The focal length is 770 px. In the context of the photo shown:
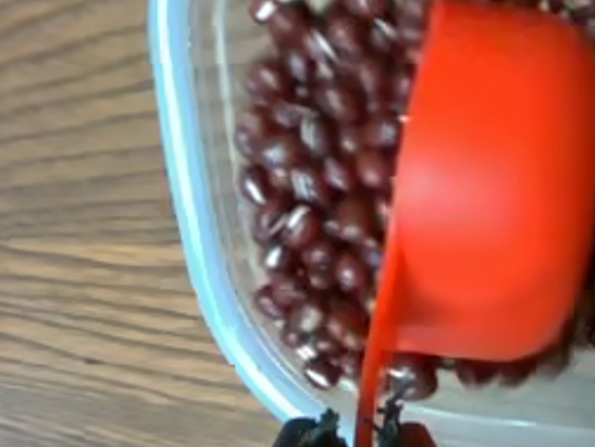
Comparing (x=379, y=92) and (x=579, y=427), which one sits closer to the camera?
(x=379, y=92)

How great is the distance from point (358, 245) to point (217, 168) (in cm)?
2.9

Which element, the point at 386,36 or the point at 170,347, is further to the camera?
the point at 170,347

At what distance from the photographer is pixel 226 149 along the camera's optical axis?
0.458 feet

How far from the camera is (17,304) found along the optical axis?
0.289 meters

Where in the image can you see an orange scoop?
(502, 187)

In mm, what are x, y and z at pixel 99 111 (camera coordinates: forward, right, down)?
(247, -61, -35)

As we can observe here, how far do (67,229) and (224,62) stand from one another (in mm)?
149

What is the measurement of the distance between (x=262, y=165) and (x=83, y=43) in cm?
12.9

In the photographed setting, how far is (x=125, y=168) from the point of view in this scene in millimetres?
246

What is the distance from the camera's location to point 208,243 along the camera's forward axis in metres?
0.139

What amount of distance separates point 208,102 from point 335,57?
24 mm

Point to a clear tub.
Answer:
[186,43]

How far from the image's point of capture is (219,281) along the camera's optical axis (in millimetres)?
140

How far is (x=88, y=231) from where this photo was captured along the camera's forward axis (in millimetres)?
262

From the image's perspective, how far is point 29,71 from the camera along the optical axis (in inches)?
10.19

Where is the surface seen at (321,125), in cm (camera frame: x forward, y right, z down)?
(13.5, 0.4, -1.7)

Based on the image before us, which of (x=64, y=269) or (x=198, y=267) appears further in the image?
(x=64, y=269)

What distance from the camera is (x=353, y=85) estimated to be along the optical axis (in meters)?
0.132
